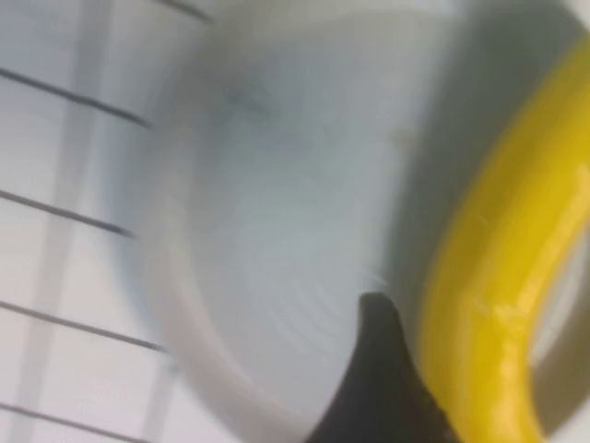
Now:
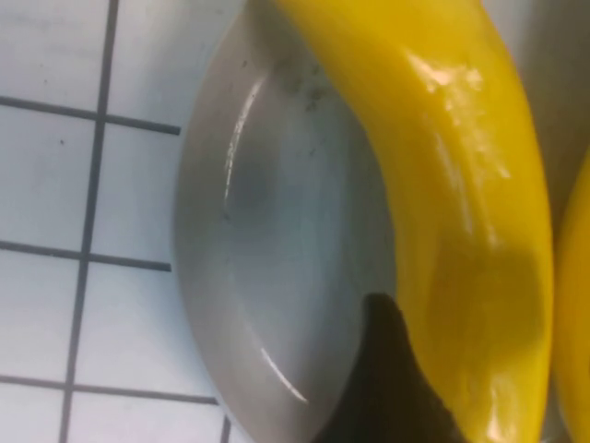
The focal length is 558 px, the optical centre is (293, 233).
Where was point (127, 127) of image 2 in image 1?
[125, 120]
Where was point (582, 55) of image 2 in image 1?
[495, 121]
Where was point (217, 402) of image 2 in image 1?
[162, 349]
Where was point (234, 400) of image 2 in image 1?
[176, 348]
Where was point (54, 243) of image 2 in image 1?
[53, 201]
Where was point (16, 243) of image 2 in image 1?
[22, 196]
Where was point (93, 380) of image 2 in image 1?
[66, 315]
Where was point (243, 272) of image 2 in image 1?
[199, 249]
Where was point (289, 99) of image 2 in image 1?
[256, 119]
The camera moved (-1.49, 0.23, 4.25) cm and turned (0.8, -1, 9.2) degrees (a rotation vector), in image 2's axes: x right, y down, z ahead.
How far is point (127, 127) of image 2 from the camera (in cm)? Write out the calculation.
In image 1: (125, 120)
Lens distortion: small
Without the rotation = (125, 120) rotated by (-0.8, 1, -9.2) degrees = (121, 156)
Disparity in y = 156 − 127 = 29 px
Pixels from centre = 156 − 233 = -77 px
Depth = (focal length × move down − pixels from centre × move ahead) ÷ disparity = (558 × 0.23 − (-77) × 4.25) ÷ 29 = (128.34 − (-327.25)) ÷ 29 = 455.59 ÷ 29 = 15.7 cm
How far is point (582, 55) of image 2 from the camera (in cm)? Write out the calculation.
In image 1: (495, 121)
Lens distortion: small
Without the rotation = (495, 121) rotated by (-0.8, 1, -9.2) degrees = (485, 97)
Disparity in x = 485 − 582 = -97 px
Pixels from centre = 485 − 293 = 192 px
Depth = (focal length × move right − pixels from centre × move ahead) ÷ disparity = (558 × (-1.49) − 192 × 4.25) ÷ (-97) = (-831.42 − 816) ÷ (-97) = -1647.42 ÷ (-97) = 17.0 cm
